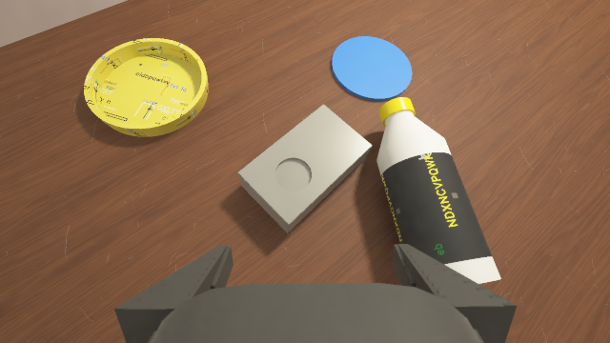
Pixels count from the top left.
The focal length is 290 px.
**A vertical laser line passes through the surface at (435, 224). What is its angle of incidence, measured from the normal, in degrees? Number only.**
30

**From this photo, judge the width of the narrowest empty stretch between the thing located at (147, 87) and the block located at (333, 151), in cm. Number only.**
8.2

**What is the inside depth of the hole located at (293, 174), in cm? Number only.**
0.3

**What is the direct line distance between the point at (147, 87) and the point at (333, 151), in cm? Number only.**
20.0

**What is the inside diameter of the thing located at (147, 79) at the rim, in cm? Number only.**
10.1

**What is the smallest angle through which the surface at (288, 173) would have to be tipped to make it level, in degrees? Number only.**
0

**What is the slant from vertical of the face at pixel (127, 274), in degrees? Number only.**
90

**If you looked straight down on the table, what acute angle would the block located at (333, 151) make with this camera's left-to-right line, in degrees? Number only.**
45

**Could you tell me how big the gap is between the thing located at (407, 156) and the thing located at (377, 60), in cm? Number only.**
3.2

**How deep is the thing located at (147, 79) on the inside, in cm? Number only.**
1.5

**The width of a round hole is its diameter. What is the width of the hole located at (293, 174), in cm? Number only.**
3.0

